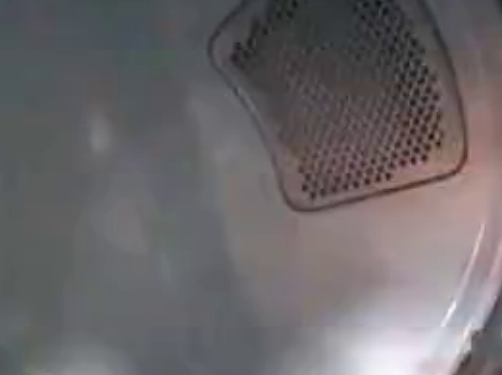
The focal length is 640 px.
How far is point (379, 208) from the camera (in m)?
0.557
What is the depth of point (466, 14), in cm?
50.9
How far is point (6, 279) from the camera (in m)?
0.564
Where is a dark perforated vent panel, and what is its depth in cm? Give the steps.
Pixel: (341, 64)
Opposite edges: (255, 115), (431, 19)
Apparent span = √((431 − 255)² + (115 − 19)²) = 200 px
True span ≈ 16.1 cm
Depth = focal length × true span ÷ apparent span = 640 × 16.1 ÷ 200 = 51.5 cm
